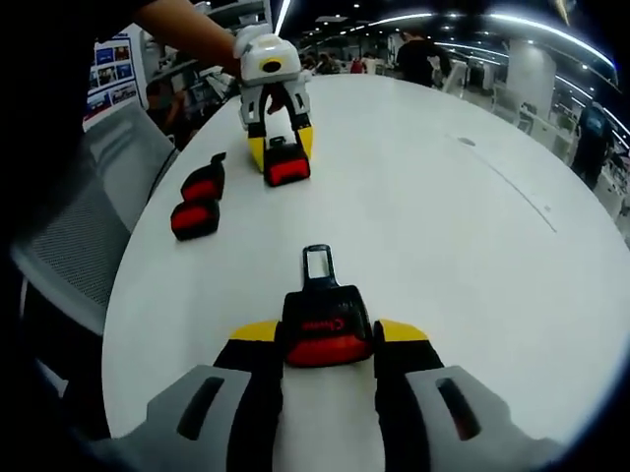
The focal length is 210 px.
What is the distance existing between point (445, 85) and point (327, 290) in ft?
4.952

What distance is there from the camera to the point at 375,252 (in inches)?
6.85

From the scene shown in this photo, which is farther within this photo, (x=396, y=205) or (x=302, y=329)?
(x=396, y=205)

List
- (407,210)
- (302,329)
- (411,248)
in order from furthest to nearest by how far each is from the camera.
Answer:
(407,210) > (411,248) > (302,329)

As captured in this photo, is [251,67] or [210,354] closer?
[210,354]

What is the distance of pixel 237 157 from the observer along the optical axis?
1.055 ft

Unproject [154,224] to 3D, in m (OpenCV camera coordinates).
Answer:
(-0.232, -0.013, 0.223)

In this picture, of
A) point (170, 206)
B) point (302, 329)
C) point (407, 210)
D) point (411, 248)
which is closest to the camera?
point (302, 329)

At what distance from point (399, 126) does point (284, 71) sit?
0.267 meters

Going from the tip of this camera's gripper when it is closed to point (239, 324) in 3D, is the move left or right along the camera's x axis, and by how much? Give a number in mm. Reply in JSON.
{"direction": "left", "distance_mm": 64}

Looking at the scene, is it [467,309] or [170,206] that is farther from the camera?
[170,206]

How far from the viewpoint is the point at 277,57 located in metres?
0.183

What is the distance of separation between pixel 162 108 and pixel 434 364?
87.96 inches

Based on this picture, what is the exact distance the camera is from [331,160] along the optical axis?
0.285 m

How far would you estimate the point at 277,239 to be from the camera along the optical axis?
19.0cm

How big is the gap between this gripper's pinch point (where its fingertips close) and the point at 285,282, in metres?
0.052

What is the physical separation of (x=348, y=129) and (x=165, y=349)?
0.424m

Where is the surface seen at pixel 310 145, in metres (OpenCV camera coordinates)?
(-0.014, -0.121, 0.265)

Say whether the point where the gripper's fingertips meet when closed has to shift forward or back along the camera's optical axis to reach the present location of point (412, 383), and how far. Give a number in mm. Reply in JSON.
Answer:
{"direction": "back", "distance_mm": 74}

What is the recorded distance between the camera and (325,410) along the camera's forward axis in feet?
0.306

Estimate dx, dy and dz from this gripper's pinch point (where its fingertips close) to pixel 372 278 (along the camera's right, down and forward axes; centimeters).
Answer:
(3.6, -2.7, 3.2)

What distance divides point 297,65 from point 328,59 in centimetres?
513.3

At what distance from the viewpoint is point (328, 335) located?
106 mm

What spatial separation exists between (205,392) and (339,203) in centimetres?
20.4

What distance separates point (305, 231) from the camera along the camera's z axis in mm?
195

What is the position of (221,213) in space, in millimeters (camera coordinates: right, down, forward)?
(-114, -23, 222)

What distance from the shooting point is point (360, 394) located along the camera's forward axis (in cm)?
9.8
